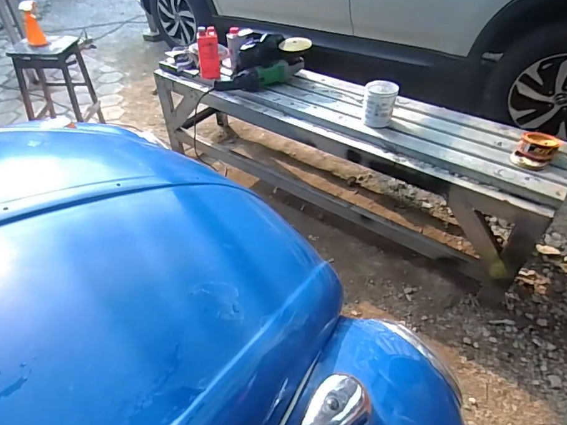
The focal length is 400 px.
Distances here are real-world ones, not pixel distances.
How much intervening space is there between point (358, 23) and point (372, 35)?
0.335 feet

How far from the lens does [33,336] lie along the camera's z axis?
44.8cm

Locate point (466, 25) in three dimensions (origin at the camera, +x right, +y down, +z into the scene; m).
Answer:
(0.857, -0.883, 1.959)

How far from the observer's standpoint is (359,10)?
7.147ft

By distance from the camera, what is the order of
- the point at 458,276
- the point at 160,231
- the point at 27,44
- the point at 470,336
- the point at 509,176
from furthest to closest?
the point at 27,44, the point at 458,276, the point at 470,336, the point at 509,176, the point at 160,231

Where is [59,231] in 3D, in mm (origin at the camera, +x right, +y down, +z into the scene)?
(-340, 28, 578)

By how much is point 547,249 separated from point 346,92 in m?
1.037

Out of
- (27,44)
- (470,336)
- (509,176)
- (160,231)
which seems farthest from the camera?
(27,44)

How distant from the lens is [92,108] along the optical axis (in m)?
2.159

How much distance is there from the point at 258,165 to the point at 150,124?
860 millimetres

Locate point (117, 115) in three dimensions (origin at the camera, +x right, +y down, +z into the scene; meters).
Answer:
(-1.028, -0.596, 2.392)

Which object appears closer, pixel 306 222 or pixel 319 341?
pixel 319 341

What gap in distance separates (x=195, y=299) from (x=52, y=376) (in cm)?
19.7

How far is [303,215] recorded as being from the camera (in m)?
1.866

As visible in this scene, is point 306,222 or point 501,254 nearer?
point 501,254

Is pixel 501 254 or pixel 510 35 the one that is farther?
pixel 510 35

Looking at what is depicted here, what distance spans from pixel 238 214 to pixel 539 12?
1686mm

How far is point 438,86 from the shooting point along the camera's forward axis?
2.236 meters

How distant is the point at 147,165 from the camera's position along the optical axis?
0.995 m

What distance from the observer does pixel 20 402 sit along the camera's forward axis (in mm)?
394

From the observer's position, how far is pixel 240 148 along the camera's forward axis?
86.91 inches

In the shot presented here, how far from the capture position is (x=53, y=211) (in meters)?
0.611

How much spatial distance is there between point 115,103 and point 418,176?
1.980 m
